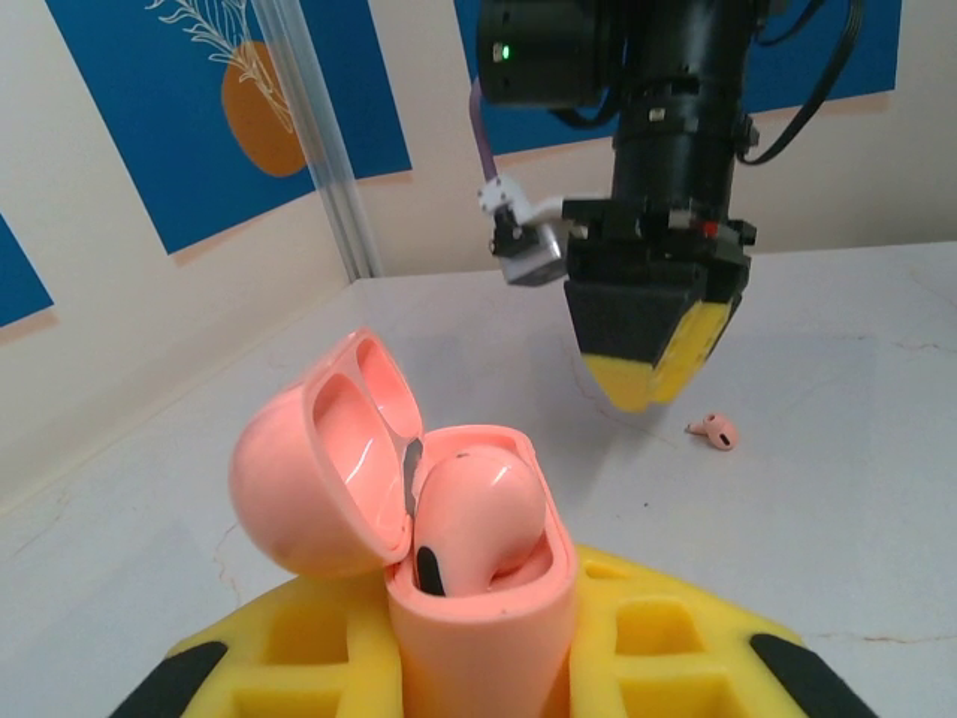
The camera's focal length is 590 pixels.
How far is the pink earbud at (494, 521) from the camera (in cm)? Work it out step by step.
Physical size ≈ 1.6 cm
Opposite edges: (414, 521), (543, 521)
Size in pixels = 543 - 414 = 129 px
Depth = focal length * physical size / size in pixels = 590 * 1.6 / 129 = 7.3 cm
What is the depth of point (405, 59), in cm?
71.0
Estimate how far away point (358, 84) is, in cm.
75.2
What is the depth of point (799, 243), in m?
0.617
